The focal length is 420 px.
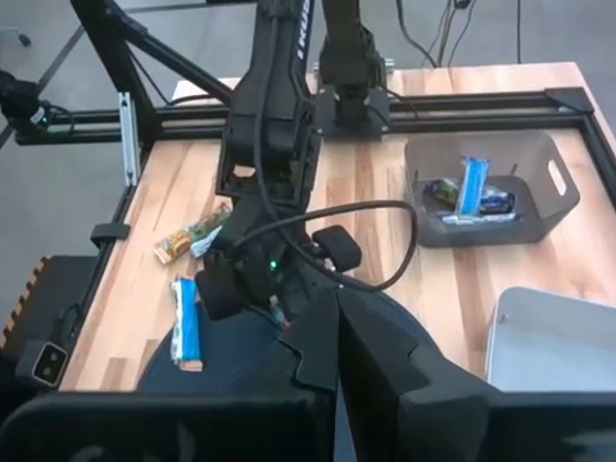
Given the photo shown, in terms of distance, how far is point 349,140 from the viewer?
0.711m

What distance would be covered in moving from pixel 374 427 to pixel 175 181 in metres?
0.673

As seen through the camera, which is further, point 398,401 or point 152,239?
point 152,239

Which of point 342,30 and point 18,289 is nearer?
point 342,30

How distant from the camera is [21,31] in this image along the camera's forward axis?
9.266 ft

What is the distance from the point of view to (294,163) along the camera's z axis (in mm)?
345

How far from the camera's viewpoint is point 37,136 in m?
0.770

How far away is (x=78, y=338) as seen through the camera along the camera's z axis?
1.756 ft

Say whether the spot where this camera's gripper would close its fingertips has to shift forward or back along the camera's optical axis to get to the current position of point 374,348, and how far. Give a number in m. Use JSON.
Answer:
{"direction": "back", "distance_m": 0.037}

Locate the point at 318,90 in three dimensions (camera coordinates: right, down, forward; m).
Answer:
(0.019, -0.255, 0.754)

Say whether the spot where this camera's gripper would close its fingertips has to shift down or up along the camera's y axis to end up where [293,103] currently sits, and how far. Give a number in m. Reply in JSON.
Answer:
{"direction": "up", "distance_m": 0.121}

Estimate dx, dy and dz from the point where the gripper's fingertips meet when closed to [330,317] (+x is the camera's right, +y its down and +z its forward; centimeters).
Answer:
(-0.3, -0.1, -2.4)

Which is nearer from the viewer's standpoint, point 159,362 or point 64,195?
point 159,362

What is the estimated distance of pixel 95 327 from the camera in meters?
0.542

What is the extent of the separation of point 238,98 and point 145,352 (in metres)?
0.349

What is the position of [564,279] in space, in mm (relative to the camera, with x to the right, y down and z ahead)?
(323, 61, 529)

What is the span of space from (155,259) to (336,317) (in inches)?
22.16

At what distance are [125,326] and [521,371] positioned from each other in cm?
48.7

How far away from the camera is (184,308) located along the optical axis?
0.523 metres

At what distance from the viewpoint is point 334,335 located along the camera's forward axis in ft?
0.254

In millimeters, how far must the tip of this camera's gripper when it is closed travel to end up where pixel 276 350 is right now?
41

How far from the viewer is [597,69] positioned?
2.101 metres

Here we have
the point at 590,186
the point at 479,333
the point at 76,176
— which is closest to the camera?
the point at 479,333

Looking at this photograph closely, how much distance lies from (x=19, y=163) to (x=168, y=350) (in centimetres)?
204.6

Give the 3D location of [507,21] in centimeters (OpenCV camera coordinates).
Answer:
(114.3, -120.4, 240.2)

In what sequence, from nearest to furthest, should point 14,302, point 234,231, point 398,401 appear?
point 398,401 < point 234,231 < point 14,302

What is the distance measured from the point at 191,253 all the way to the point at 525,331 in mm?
446
